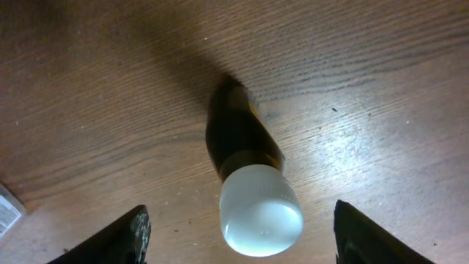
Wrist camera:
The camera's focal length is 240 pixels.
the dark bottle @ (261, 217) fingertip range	19mm
